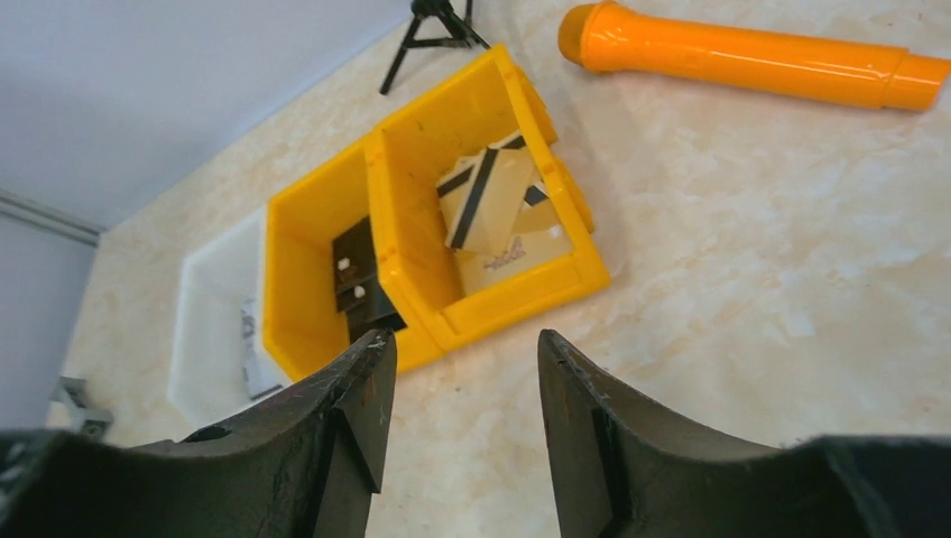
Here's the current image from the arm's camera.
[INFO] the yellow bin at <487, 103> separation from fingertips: 26.3 cm
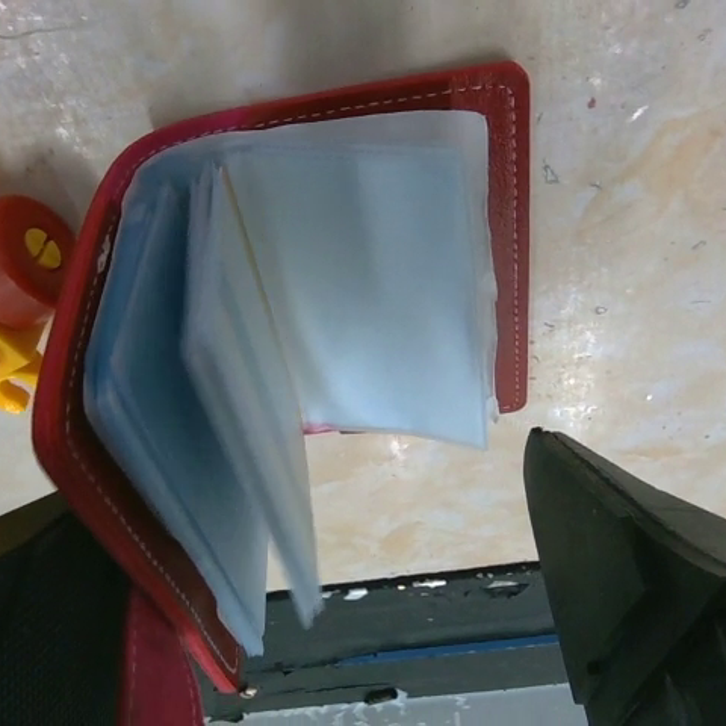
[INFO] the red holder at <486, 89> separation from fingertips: 8.1 cm
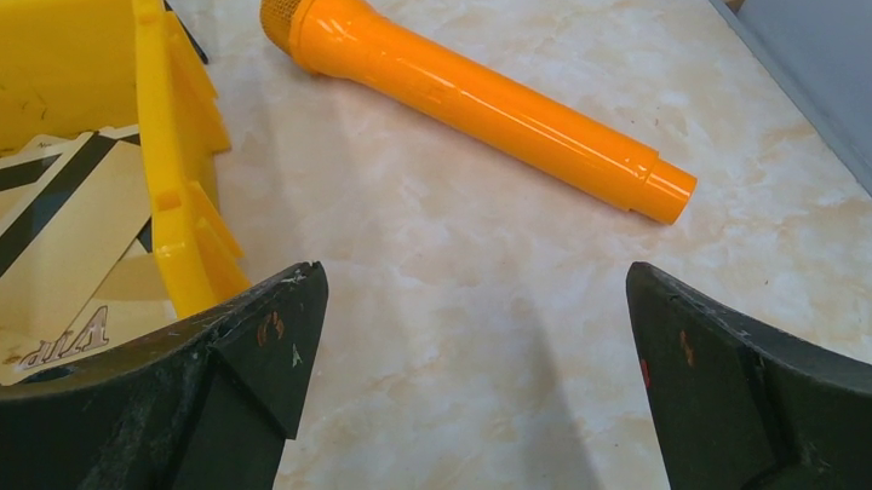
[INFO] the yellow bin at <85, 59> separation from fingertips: 19.9 cm
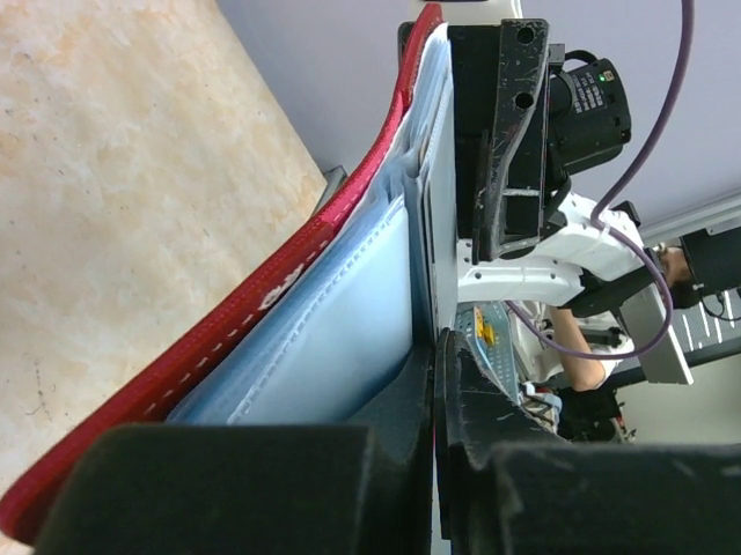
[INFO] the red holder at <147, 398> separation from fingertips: 9.1 cm
